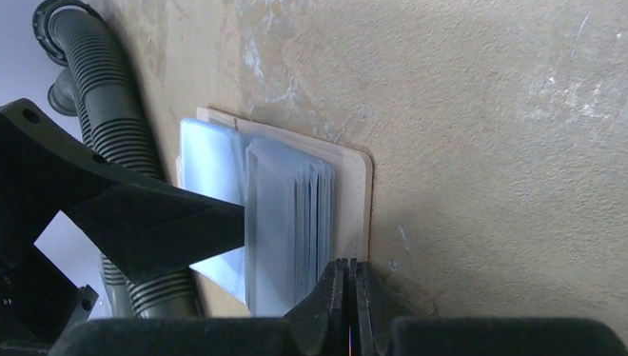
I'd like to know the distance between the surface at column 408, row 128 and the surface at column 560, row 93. I get 1.9 inches.
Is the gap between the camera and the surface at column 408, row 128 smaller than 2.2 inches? No
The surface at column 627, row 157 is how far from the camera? Roughly 3.0 inches.
